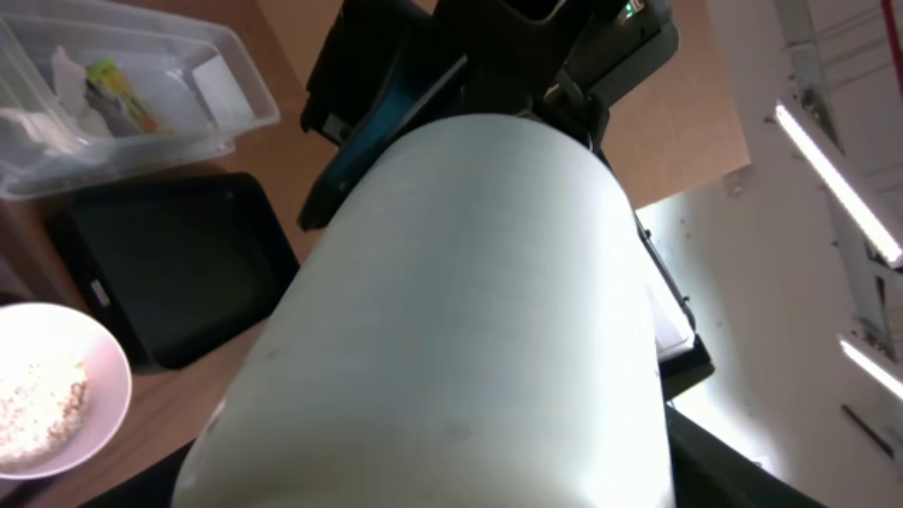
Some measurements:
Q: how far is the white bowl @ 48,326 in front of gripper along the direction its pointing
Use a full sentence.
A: The fingertips would draw level with the white bowl @ 48,326 after a forward move of 21.4 centimeters.
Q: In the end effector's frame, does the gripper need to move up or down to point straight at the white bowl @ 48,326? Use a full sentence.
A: To aim directly at the white bowl @ 48,326, the end effector must shift, in its own frame, down.
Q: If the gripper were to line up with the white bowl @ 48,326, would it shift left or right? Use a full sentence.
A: To center on the white bowl @ 48,326, the arm must translate left.
